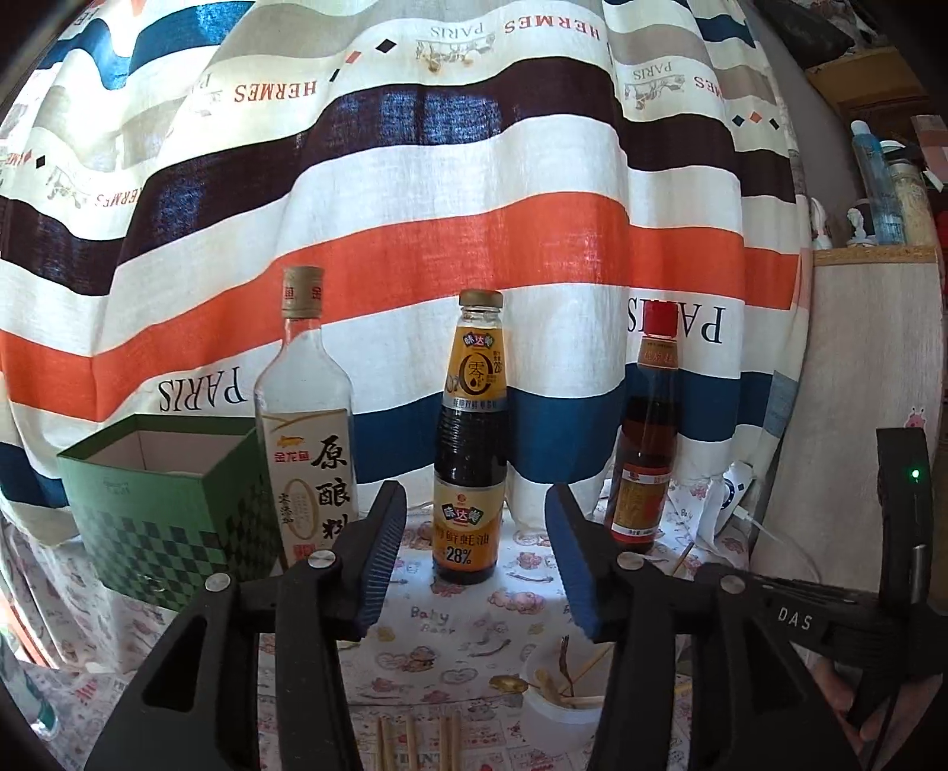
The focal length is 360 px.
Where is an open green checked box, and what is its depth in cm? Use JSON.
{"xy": [172, 510], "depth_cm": 16.7}
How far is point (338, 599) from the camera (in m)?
0.068
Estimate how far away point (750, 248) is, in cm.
27.8
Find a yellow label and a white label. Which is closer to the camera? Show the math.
Yellow label: pixel (477, 370), depth ≈ 25.9 cm
White label: pixel (304, 427), depth ≈ 21.7 cm
Depths: 21.7 < 25.9
Closer to the camera: white label
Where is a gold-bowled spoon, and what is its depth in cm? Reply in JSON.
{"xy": [512, 685], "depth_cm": 19.3}
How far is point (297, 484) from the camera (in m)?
0.221
